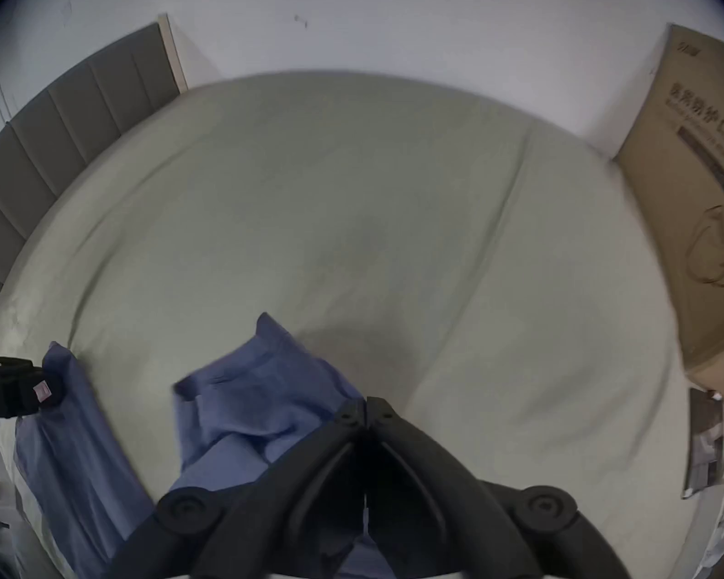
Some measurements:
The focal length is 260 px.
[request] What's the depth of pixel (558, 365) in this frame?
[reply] The camera is 164 mm from pixel (558, 365).
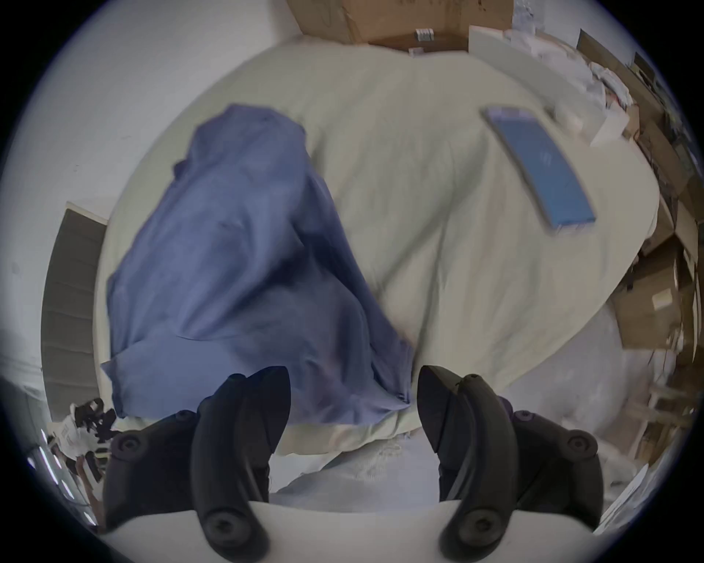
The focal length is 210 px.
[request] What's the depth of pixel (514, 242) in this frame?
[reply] The camera is 128 mm from pixel (514, 242).
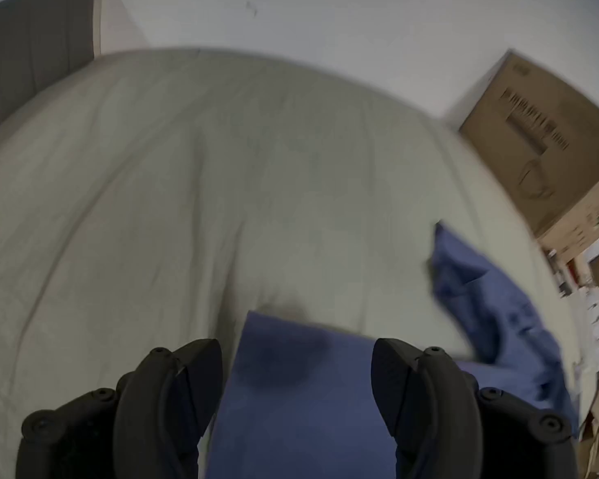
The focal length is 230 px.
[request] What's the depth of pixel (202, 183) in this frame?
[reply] The camera is 196 mm from pixel (202, 183).
